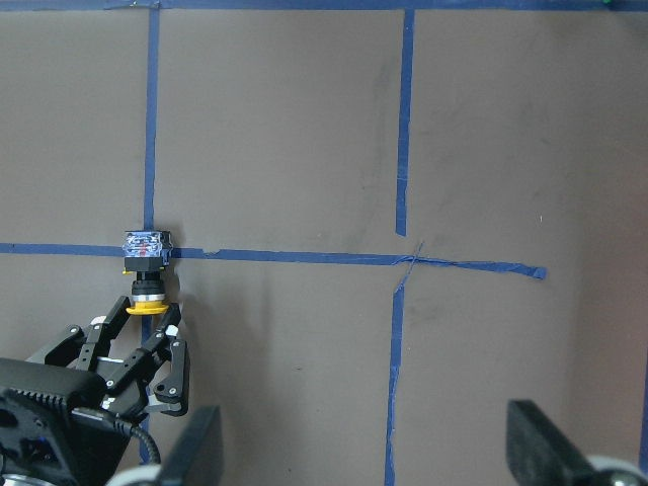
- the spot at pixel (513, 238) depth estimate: 17.1 inches
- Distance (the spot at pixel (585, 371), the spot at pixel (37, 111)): 22.8 inches
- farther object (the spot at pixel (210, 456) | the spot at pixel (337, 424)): The spot at pixel (337, 424)
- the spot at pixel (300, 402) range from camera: 17.8 inches
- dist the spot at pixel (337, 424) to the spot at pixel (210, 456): 13.5 inches
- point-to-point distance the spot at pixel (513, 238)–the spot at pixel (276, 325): 9.3 inches
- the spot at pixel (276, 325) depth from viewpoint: 17.8 inches
